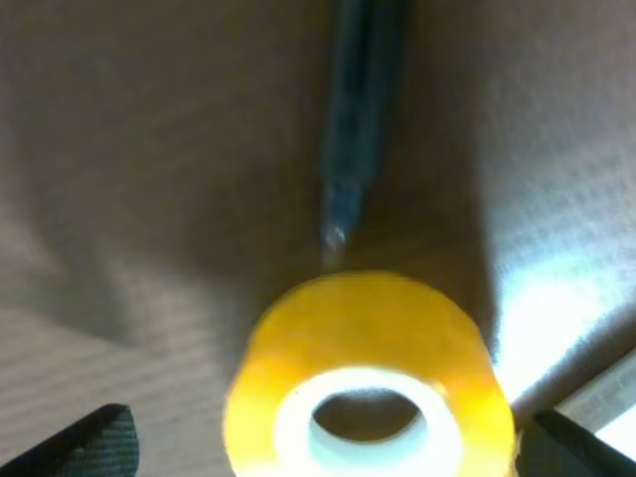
Input: What is the distance between the camera and the yellow tape roll at (362, 332)?
Output: 8.2cm.
Input: Gripper-to-yellow tape roll at (362, 332) alignment offset, please.
Output: Right by 0.7cm, then up by 2.5cm.
